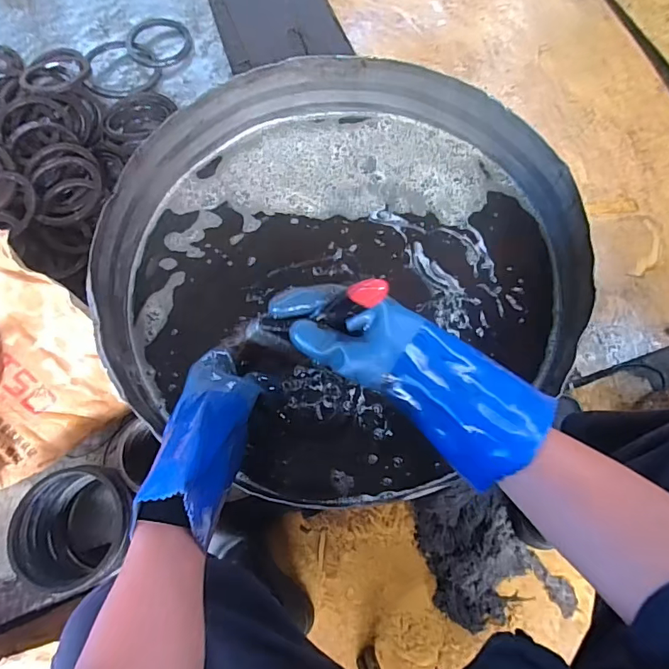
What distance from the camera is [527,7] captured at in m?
1.097

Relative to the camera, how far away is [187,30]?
3.398ft

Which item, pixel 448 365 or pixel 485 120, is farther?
pixel 485 120

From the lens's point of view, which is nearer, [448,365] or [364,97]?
[448,365]

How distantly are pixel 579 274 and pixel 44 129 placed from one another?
96.3 centimetres

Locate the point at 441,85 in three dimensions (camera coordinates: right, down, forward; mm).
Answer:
(141, -328, 609)

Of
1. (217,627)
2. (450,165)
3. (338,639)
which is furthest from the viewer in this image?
(338,639)

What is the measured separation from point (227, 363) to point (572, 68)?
3.572 feet

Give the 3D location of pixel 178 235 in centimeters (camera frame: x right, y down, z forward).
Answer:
(-20.4, -12.9, 60.6)

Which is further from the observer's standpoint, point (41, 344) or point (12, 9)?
point (12, 9)

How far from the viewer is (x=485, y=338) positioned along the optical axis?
22.89 inches

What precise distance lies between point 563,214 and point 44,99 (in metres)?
0.962

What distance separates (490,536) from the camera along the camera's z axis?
0.740 metres

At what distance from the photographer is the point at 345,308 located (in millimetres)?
385

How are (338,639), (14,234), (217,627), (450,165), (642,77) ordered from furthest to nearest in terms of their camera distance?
(642,77)
(14,234)
(338,639)
(450,165)
(217,627)

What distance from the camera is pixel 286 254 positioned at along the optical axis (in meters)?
0.607

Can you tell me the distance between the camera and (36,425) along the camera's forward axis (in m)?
0.716

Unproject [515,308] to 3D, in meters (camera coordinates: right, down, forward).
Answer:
(0.232, -0.034, 0.596)

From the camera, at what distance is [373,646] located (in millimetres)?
725

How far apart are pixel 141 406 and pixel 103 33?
3.166 feet

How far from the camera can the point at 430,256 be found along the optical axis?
613 mm

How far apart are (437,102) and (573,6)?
2.534 feet

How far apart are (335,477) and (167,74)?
940mm
